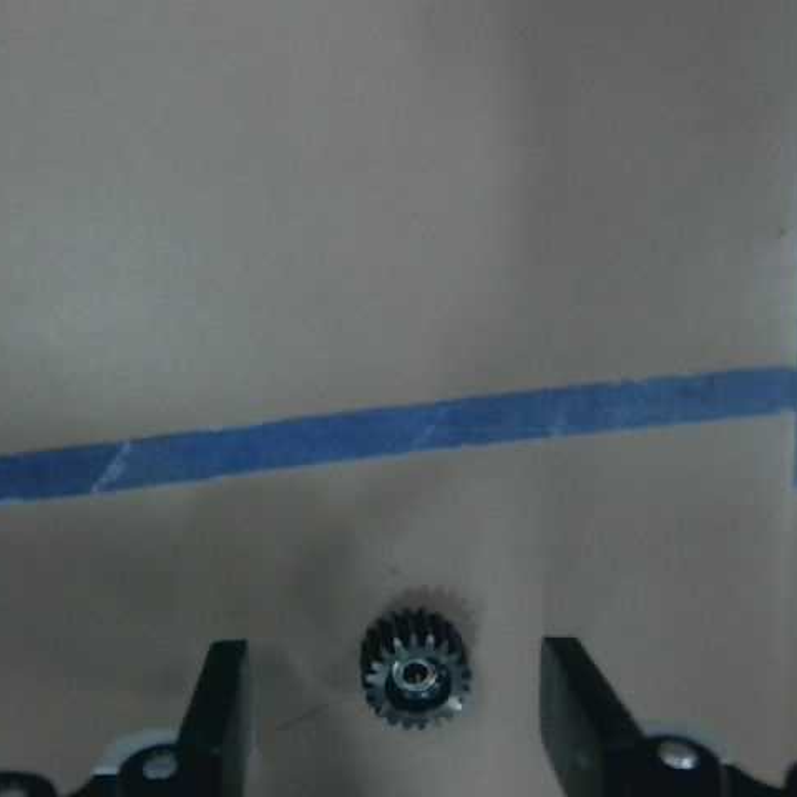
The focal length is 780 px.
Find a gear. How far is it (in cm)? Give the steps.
Location: (415, 668)
Edge pixels: (398, 614), (429, 722)
Apparent span = √((429 − 398)² + (722 − 614)²) = 112 px
True span ≈ 2.5 cm
Distance = focal length × true span / apparent span = 780 × 2.5 / 112 = 17.4 cm
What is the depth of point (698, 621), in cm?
16.9
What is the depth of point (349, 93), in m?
0.135
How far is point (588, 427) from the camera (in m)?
0.155
